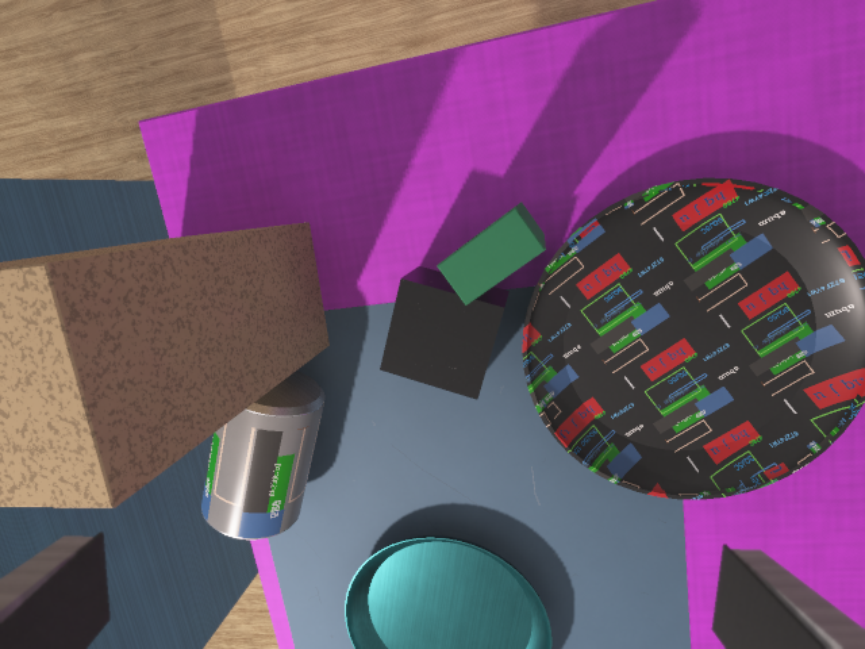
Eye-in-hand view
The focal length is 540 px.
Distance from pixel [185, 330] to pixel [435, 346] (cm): 14.8 cm
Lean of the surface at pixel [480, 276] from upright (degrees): 90 degrees
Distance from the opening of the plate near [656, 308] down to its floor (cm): 1.8 cm
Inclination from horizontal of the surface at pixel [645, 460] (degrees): 29 degrees
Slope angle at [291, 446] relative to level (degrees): 53 degrees
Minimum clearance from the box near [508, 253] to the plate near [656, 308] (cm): 1.2 cm
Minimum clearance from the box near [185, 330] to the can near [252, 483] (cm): 0.5 cm
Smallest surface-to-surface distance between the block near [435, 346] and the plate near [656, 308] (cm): 1.5 cm
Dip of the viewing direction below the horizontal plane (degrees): 72 degrees
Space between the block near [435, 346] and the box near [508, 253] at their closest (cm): 0.5 cm
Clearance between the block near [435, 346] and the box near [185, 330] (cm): 5.6 cm
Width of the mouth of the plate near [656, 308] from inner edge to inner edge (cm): 20.7 cm
